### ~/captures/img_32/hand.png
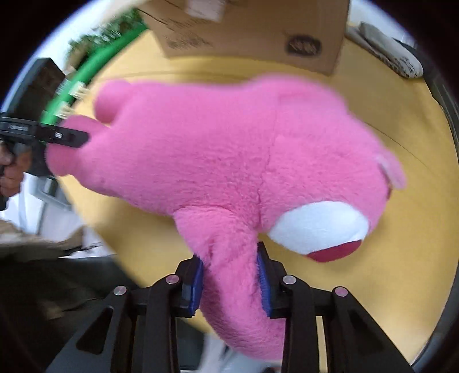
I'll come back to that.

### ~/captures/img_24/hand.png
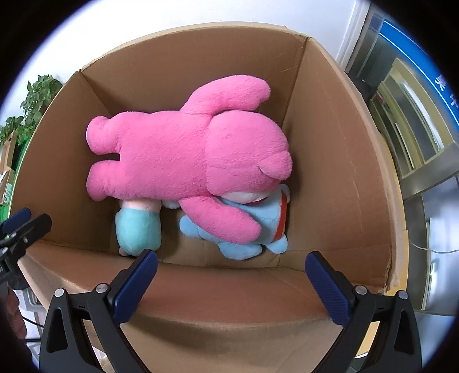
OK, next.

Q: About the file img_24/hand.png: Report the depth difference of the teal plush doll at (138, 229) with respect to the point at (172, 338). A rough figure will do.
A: Around 6 inches, I think.
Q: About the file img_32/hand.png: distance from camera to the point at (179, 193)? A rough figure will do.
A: Looks like 5 inches.
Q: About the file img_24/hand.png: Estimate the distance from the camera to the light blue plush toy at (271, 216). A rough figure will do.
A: Its depth is about 10 inches.
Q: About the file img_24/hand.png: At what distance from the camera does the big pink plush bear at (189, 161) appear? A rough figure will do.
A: It's 8 inches away.
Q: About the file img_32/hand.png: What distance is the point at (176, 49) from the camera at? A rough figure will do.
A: Estimated at 12 inches.
